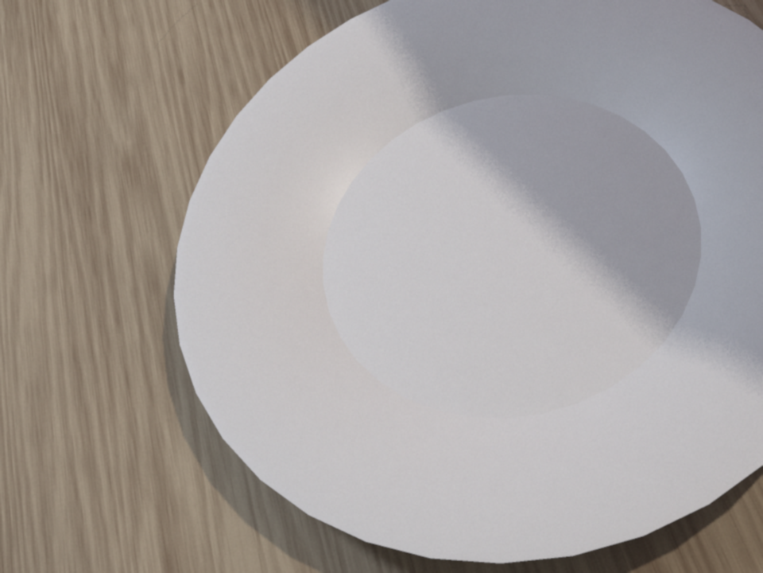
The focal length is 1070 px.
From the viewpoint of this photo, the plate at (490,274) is 283 millimeters away.
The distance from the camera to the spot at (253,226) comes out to 299 millimeters.
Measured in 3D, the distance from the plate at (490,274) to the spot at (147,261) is 104 millimeters.
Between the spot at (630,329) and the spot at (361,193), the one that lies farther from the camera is the spot at (361,193).
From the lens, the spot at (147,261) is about 317 millimeters away.
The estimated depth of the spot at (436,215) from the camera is 296 millimeters.
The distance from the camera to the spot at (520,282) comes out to 279 millimeters.
